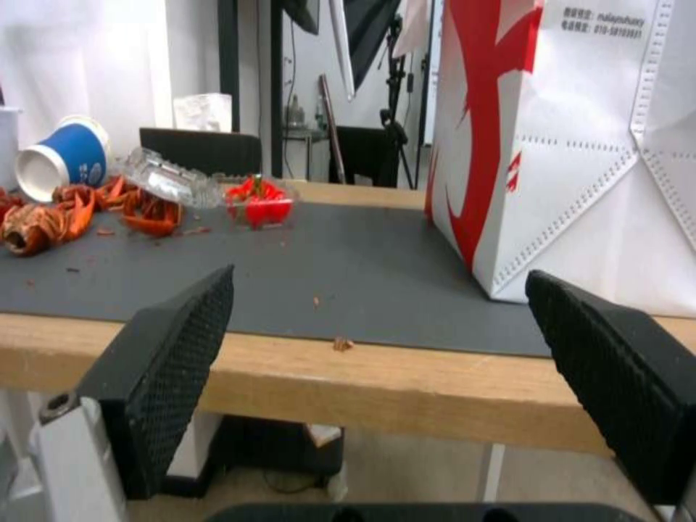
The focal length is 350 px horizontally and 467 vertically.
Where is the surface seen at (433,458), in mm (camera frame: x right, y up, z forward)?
(298, -532, 1271)

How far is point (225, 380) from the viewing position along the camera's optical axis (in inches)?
7.38

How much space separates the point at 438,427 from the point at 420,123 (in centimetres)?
254.9

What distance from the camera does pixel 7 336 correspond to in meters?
0.204

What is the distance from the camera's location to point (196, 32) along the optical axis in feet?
3.014

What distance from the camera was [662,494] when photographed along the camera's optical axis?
0.072 m

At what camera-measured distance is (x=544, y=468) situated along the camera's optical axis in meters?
1.272

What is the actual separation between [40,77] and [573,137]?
1.091 meters

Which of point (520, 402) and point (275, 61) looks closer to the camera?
point (520, 402)

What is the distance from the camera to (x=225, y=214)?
1.404 feet

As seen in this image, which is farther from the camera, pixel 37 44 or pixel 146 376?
pixel 37 44

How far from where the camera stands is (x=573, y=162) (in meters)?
0.252

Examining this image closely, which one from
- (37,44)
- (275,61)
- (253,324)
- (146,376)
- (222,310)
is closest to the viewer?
(146,376)

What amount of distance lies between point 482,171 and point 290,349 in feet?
0.646

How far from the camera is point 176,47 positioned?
0.837 meters

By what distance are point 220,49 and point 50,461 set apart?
40.28 inches

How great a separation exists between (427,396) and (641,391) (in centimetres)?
11.0

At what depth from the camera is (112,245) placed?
0.346 metres

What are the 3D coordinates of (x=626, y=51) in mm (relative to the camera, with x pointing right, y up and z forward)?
(187, 108, 237)

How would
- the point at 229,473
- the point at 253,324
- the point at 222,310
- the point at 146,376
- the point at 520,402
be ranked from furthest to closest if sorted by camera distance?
the point at 229,473, the point at 253,324, the point at 520,402, the point at 222,310, the point at 146,376

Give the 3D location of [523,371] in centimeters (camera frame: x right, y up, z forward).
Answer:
(9.6, -4.6, 19.6)

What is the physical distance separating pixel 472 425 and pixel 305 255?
216 millimetres

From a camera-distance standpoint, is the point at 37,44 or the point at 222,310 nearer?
the point at 222,310
